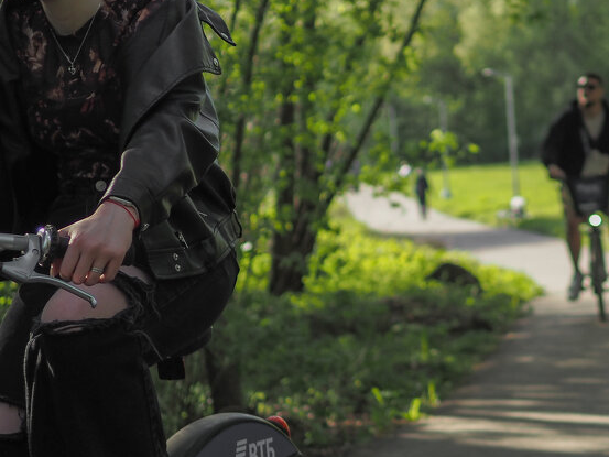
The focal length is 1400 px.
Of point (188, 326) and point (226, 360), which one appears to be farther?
point (226, 360)

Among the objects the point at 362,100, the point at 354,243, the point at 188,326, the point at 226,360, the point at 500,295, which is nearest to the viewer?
the point at 188,326

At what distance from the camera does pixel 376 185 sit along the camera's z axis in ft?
33.7

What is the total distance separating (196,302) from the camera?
9.22 ft

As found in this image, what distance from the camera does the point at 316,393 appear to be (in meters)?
8.28

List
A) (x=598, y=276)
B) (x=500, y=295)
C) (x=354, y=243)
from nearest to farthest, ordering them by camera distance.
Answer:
(x=598, y=276) < (x=500, y=295) < (x=354, y=243)

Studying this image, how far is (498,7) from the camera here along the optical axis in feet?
180

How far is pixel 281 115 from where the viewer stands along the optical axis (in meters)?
9.26

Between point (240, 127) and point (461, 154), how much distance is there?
11.3ft

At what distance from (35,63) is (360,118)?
7460mm

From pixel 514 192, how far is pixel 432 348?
156ft

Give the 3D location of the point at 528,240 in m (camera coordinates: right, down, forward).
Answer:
(5.56, 0.30, 34.59)

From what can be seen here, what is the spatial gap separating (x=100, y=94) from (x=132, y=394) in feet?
1.94

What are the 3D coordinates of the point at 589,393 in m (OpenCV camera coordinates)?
(1.69, 0.98, 8.22)

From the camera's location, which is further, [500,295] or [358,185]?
[500,295]

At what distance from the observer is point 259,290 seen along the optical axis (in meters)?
9.37

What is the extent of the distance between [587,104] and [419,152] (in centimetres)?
193

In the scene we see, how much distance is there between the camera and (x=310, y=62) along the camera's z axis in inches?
340

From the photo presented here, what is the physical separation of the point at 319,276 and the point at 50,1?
7.11 metres

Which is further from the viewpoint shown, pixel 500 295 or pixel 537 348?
pixel 500 295

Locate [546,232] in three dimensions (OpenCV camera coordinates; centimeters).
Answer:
(662, 12, 3795)

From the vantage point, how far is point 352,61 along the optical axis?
9617 mm

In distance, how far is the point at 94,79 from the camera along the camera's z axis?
9.08ft
